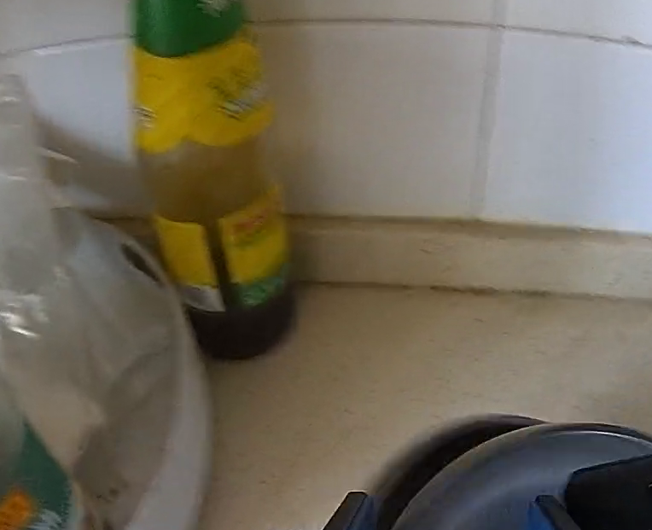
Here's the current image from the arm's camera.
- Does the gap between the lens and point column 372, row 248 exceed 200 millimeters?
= Yes.
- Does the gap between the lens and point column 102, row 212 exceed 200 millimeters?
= Yes.
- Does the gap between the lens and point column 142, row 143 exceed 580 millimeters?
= No.
